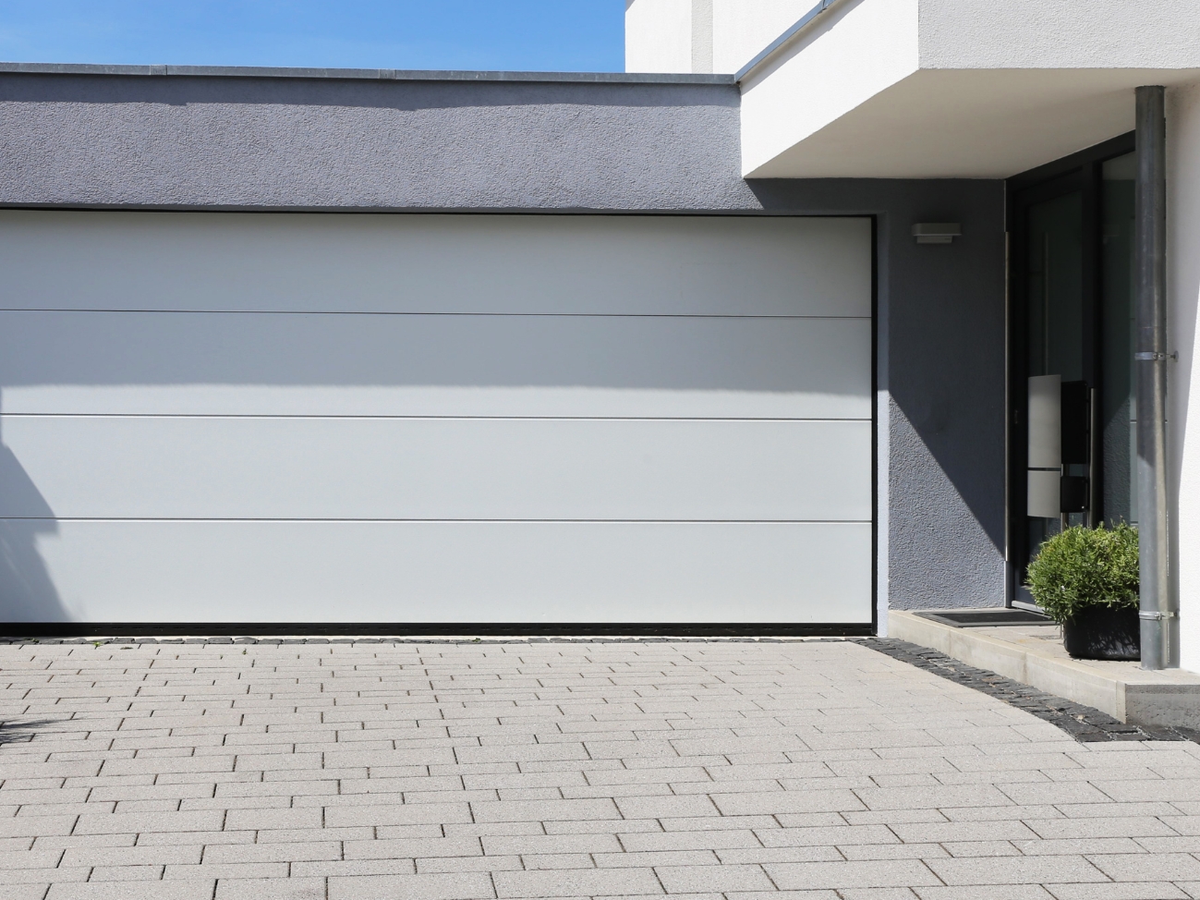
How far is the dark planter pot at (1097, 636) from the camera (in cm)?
583.6
